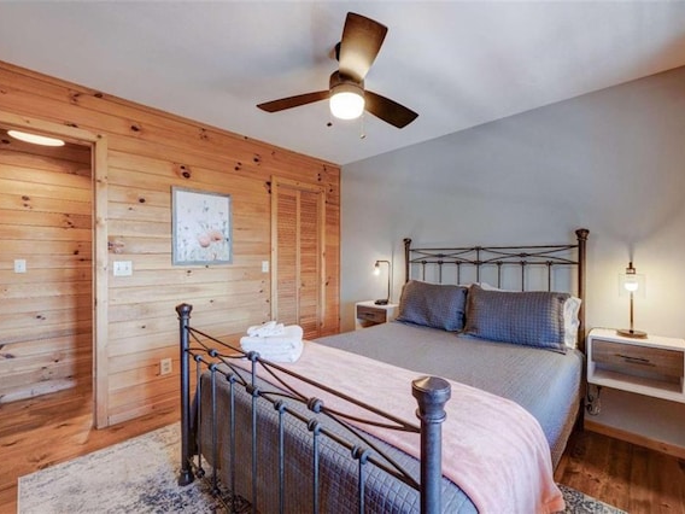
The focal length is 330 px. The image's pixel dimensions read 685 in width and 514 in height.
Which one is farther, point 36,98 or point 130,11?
point 36,98

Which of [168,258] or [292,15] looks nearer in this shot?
[292,15]

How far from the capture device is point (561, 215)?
2.50 m

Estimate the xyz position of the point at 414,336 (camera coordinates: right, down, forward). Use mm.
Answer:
(553, 602, 2465)

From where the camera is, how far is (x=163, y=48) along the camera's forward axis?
2010 mm

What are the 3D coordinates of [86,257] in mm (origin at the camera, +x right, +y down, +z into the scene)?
(-2595, 6, 3462)

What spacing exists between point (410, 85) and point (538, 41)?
80 centimetres

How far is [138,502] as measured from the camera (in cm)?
176

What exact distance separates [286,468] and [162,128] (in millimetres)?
2824

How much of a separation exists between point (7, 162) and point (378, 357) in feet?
11.9

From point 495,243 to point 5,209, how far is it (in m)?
4.33

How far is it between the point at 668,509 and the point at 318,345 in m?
2.05

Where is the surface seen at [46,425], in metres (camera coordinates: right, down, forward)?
(-2.24, 1.28, 2.60)

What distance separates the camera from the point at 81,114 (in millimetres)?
2480

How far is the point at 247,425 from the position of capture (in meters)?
1.49

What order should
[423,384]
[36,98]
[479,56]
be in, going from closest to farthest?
[423,384] → [479,56] → [36,98]

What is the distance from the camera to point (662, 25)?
1.68 meters

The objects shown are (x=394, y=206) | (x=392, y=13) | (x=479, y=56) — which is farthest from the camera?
(x=394, y=206)

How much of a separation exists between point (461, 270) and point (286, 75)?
2.24 m

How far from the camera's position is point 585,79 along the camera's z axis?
2.17 meters

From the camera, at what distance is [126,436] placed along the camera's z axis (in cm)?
242

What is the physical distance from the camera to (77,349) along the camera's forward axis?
3393 mm

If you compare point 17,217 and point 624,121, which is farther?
point 17,217
